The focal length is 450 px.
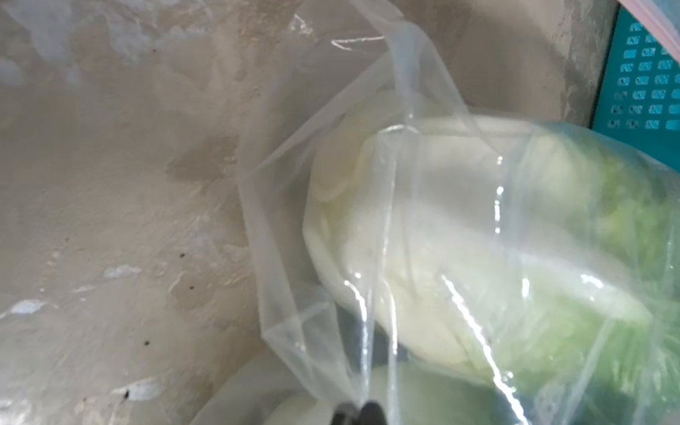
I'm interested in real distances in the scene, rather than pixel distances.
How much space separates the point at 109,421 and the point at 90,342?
24 millimetres

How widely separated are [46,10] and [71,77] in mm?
15

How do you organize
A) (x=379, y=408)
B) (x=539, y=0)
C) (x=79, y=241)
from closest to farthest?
(x=379, y=408) < (x=79, y=241) < (x=539, y=0)

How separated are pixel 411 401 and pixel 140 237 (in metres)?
0.10

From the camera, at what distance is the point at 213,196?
0.14 meters

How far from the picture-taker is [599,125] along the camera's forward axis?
0.34 metres

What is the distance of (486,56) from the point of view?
227mm

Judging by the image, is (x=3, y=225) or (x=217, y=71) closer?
(x=3, y=225)

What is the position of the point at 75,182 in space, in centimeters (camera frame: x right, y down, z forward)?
(-6.6, -0.8, 11.6)

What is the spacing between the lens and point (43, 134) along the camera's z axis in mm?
110

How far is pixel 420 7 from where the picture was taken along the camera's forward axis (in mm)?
184

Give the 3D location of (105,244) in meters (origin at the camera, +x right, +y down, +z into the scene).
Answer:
(-0.062, 0.007, 0.125)

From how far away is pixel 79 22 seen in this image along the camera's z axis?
0.11 meters

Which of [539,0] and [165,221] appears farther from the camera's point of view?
[539,0]

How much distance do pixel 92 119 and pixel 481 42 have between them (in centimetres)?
18.1

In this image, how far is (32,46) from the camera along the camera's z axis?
104mm

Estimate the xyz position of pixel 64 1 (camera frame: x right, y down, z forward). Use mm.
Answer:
(-65, -47, 106)

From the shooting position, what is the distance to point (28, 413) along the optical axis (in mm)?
122

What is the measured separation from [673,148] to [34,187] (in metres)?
0.36

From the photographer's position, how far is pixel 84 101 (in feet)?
0.37

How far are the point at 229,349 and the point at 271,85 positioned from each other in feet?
0.27

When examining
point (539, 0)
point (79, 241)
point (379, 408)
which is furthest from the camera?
point (539, 0)

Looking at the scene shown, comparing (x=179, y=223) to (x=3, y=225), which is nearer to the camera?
(x=3, y=225)
